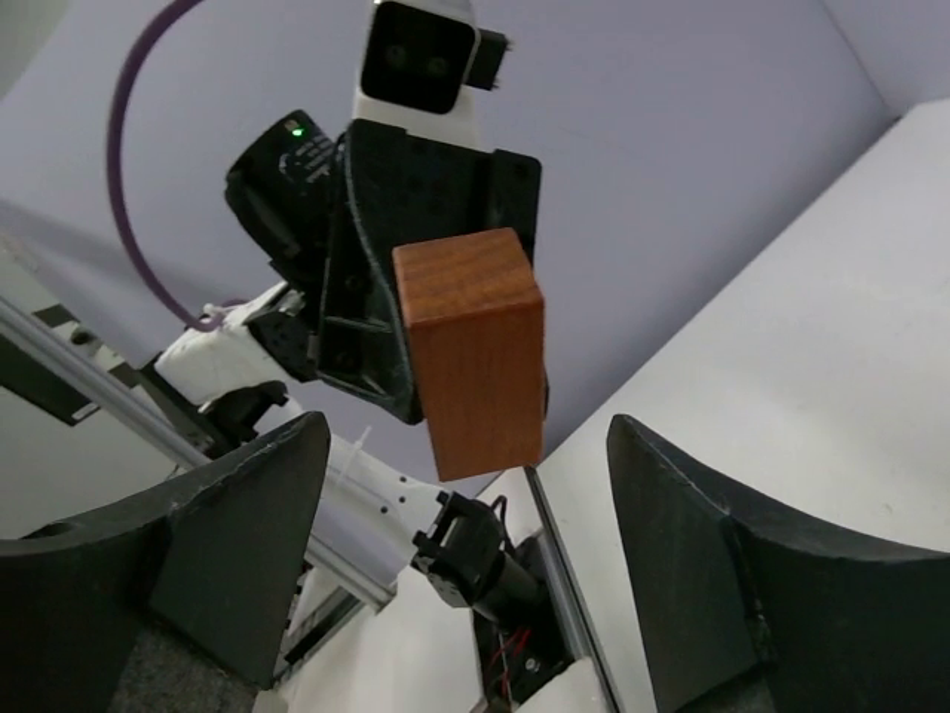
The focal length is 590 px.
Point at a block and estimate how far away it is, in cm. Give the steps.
Position in the image: (475, 351)
Endpoints: (413, 365), (543, 341)
Size in pixels = sqrt((543 - 413)**2 + (365 - 341)**2) = 132 px
Actual size ~ 3.0 cm
Depth = focal length * actual size / size in pixels = 590 * 3.0 / 132 = 13.4 cm
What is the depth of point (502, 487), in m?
0.860
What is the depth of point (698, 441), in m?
0.601
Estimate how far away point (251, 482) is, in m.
0.102
